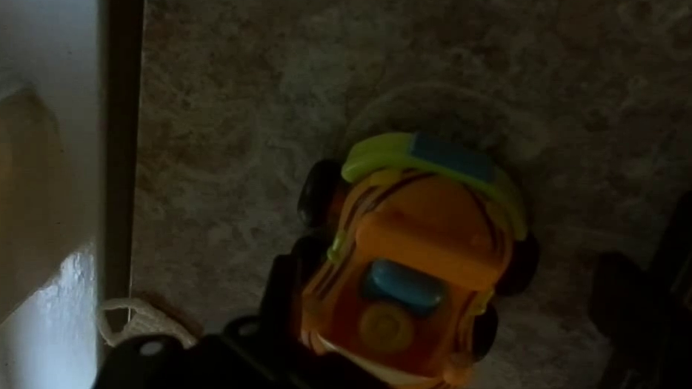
The orange toy car seen at x=427, y=248 lies at a distance from the surface at x=507, y=304 of about 101mm.
The camera is separated from the orange toy car seen at x=427, y=248 by 175mm.
Of the surface at x=71, y=265 and the surface at x=18, y=158, the one with the larger depth is the surface at x=71, y=265.
Seen from the camera, the surface at x=165, y=273 lies further off than the surface at x=507, y=304 by about 38mm.
Between the surface at x=343, y=195 and the surface at x=505, y=256, the distance is 64mm.
The depth of the surface at x=47, y=117 is 318mm.
The surface at x=343, y=195 sits 210mm from the camera.
Taking depth into account, the surface at x=71, y=265 and the surface at x=18, y=158 are 106mm apart.
